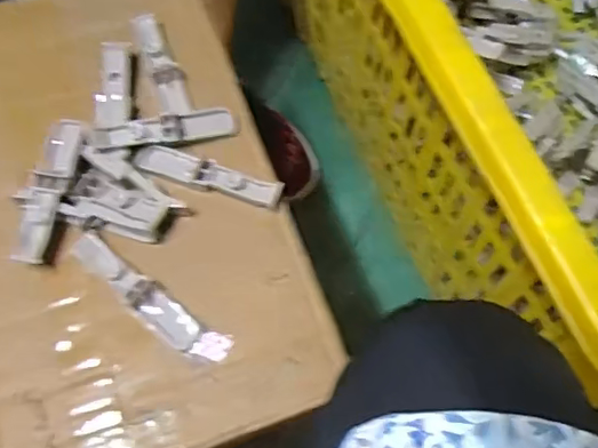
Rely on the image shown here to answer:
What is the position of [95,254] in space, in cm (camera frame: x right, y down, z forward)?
(-12.9, 1.9, 41.2)

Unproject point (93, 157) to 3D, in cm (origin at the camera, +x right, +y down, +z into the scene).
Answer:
(-13.6, -4.4, 42.8)

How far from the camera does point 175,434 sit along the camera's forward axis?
374mm

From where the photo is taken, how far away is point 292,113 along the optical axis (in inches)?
33.30

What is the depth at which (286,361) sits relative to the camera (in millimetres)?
395

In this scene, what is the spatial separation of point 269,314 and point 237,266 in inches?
1.53

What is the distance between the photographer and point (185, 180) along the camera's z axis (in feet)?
1.430

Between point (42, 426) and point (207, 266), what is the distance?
0.440 ft

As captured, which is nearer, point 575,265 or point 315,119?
point 575,265

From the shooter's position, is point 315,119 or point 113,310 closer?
point 113,310

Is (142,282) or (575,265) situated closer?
(575,265)

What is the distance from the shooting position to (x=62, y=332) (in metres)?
0.396

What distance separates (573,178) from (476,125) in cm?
47.9

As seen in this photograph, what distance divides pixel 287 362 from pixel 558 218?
180 millimetres

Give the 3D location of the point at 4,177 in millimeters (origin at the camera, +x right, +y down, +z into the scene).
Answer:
(-200, -31, 441)

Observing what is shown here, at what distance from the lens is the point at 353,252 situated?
2.493 feet

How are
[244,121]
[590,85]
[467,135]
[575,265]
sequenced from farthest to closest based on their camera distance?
1. [590,85]
2. [244,121]
3. [467,135]
4. [575,265]

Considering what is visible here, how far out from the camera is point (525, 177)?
1.178ft

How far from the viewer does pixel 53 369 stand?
1.285 ft

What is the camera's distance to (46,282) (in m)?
0.413

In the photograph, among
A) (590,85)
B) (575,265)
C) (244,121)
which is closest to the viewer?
(575,265)

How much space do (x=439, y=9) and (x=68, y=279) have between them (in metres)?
0.289

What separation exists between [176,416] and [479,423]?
19.5 centimetres
